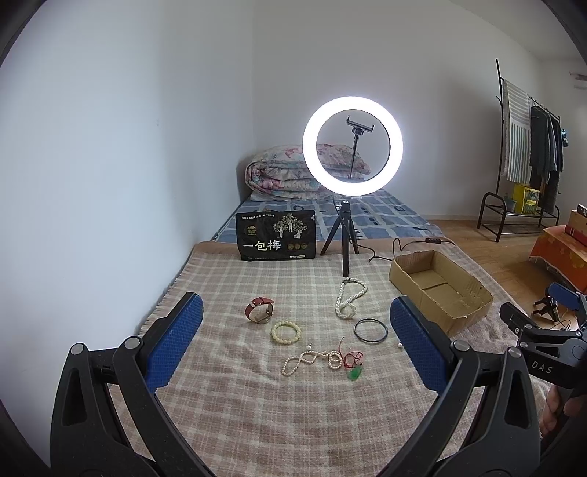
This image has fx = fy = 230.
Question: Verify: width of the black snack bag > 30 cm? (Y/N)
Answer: N

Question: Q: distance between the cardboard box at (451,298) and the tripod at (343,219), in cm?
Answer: roughly 36.5 cm

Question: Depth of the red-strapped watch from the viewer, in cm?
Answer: roughly 45.9 cm

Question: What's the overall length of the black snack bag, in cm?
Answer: roughly 23.2 cm

